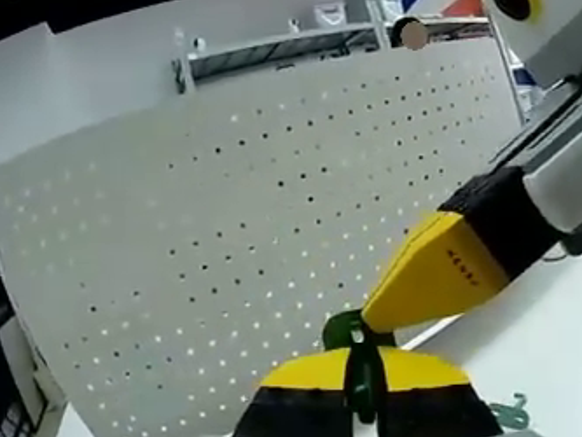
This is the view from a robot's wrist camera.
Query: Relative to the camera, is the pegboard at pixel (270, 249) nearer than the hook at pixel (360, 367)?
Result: Nope.
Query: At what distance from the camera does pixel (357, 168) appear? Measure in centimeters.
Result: Pixel (357, 168) sits about 40.6 cm away.
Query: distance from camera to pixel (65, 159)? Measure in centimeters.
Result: About 31.3 cm from the camera.
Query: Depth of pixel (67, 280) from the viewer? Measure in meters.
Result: Approximately 0.321 m.
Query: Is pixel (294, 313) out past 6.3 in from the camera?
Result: Yep.
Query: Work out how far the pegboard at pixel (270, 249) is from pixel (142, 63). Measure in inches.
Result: Roughly 108.6 in.
